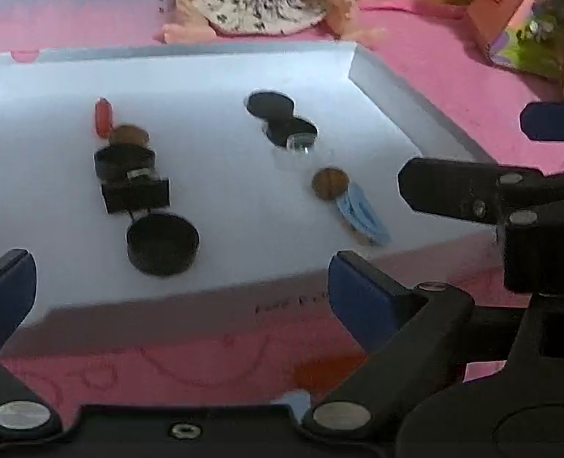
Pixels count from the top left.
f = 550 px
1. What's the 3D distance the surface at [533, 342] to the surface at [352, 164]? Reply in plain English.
Roughly 27.3 centimeters.
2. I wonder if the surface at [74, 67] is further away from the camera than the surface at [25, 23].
No.
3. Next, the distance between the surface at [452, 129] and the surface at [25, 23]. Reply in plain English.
I get 35.2 centimeters.
